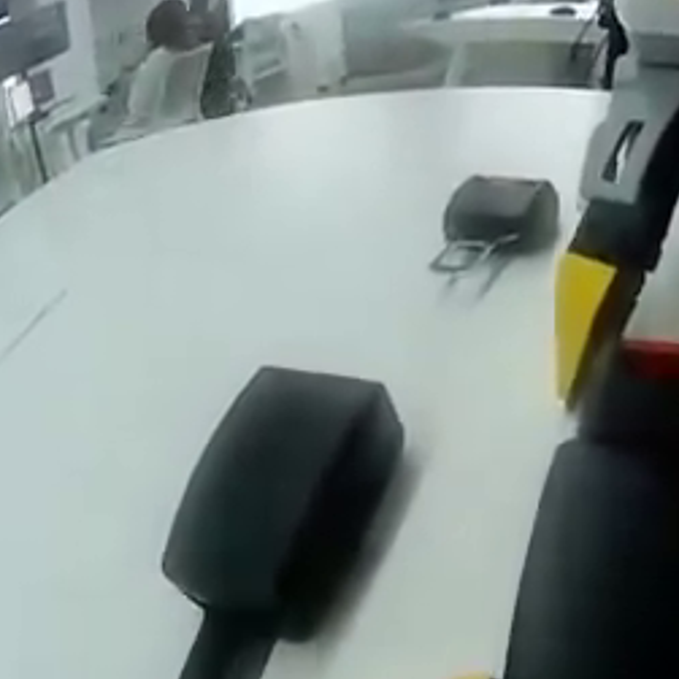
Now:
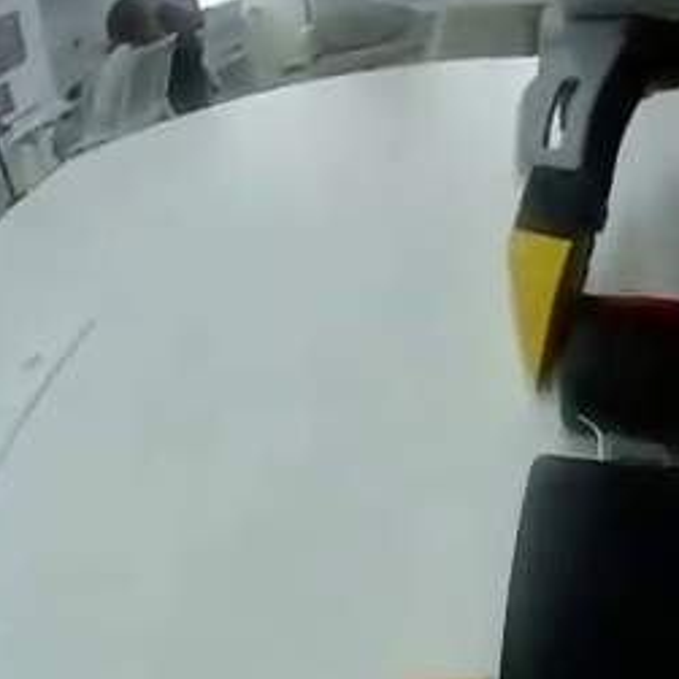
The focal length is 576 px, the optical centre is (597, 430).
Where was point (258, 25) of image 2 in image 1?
[297, 42]
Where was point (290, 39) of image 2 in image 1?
[325, 59]
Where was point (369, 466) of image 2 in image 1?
[207, 368]
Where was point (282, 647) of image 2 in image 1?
[108, 476]
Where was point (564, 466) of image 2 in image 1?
moved
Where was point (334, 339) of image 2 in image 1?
[223, 288]
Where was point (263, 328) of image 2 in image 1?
[182, 280]
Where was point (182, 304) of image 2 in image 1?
[136, 263]
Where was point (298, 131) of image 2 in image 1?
[271, 138]
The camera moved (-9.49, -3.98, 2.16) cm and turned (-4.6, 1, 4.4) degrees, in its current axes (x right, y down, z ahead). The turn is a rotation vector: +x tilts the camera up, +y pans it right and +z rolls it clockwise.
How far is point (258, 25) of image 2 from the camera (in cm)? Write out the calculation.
Same point in image 1: (297, 42)
Lens distortion: too large to triangulate
Estimated depth ≈ 262.8 cm
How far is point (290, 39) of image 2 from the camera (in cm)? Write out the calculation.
Same point in image 1: (325, 59)
Lens distortion: too large to triangulate
Estimated depth ≈ 271.4 cm
